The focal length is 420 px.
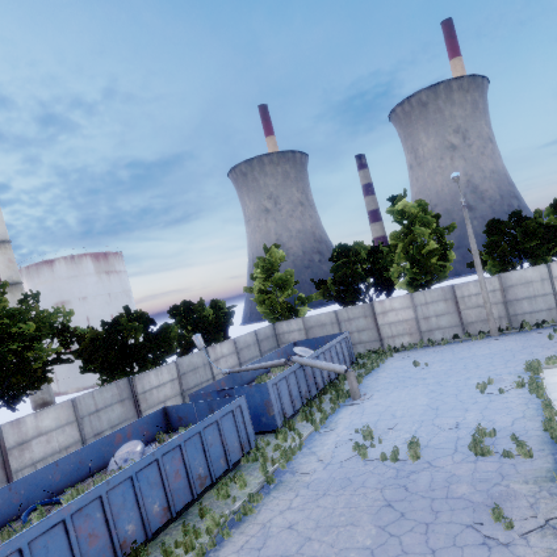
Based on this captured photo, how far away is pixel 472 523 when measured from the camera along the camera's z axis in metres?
8.66

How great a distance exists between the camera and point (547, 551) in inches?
287

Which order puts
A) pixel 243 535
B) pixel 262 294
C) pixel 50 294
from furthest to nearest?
pixel 50 294 → pixel 262 294 → pixel 243 535

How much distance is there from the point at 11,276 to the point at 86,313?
9.91m

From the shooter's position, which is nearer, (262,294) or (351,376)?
(351,376)

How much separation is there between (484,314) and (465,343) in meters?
2.65

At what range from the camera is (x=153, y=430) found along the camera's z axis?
59.1ft

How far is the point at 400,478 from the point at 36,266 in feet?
186

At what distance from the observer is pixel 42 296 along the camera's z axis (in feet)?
184

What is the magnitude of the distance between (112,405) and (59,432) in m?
2.67

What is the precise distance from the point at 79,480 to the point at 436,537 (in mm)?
12112

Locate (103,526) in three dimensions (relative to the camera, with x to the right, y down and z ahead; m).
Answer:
(-4.34, 6.23, 10.63)

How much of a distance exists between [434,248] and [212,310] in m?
16.8

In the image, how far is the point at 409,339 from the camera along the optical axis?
96.3 ft

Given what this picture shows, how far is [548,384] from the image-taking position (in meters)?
15.4

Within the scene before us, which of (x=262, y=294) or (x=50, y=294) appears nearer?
(x=262, y=294)

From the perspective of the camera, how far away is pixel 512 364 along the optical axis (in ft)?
62.2

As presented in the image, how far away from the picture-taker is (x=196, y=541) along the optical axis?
11161 millimetres

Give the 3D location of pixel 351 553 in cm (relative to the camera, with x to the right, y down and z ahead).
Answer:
(161, 605, 884)

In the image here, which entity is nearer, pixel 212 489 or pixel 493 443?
pixel 493 443

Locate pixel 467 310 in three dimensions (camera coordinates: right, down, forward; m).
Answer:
(12.76, 2.25, 27.30)

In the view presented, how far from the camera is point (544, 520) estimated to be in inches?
313

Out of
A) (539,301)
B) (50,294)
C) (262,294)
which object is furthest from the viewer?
(50,294)
